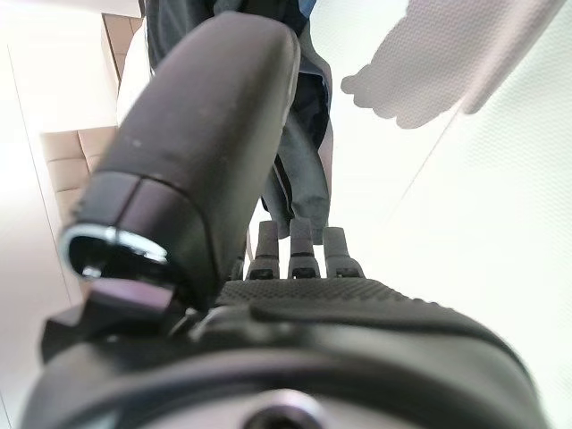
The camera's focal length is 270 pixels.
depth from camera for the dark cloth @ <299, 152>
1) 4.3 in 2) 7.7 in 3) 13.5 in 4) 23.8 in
3)

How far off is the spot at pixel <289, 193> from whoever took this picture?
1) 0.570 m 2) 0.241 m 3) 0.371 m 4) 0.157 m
3)

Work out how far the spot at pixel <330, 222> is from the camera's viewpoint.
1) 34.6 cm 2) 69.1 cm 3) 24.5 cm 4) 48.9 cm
1)

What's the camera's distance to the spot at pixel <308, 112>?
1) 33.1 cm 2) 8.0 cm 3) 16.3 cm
1)

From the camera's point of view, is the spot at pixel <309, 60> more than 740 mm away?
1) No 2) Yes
1)

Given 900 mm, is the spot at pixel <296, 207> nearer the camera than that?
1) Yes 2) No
1)

